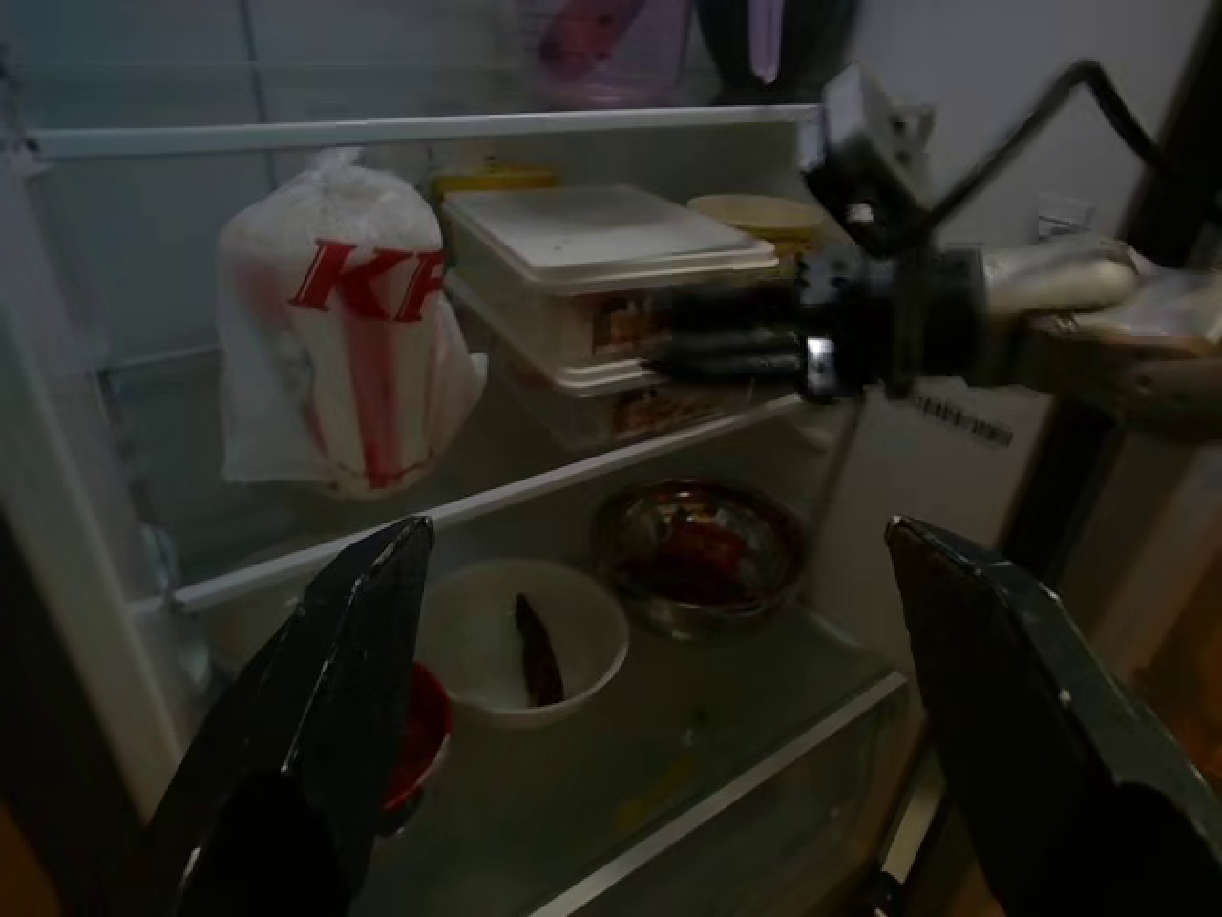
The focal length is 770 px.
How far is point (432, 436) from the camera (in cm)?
40.5
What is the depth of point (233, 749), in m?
0.065
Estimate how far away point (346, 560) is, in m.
0.091
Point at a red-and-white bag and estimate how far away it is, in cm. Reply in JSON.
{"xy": [346, 325], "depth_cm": 34.7}
